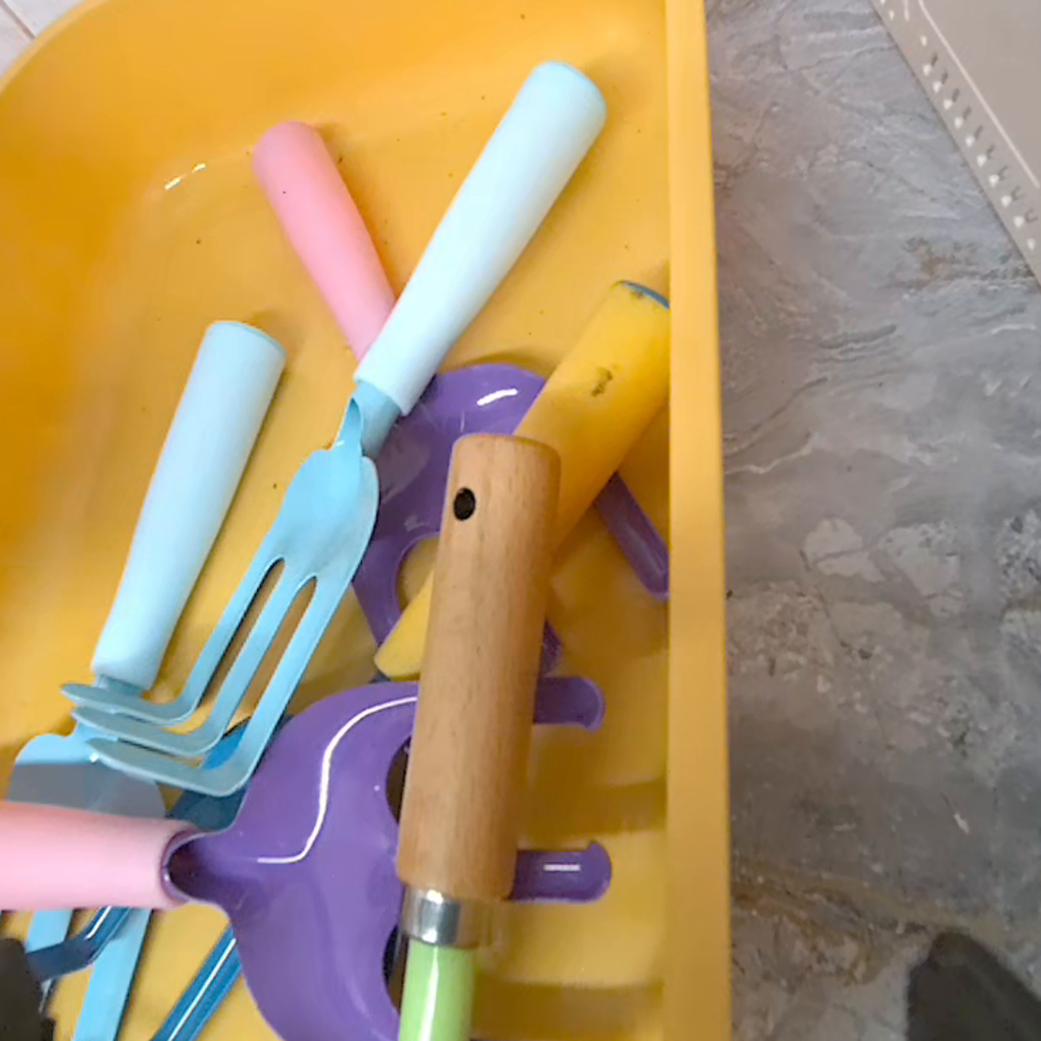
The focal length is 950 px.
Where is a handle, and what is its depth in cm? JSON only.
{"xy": [240, 360], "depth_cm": 28.7}
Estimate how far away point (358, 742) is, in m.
0.20
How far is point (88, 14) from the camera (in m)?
0.32
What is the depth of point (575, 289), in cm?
26.8
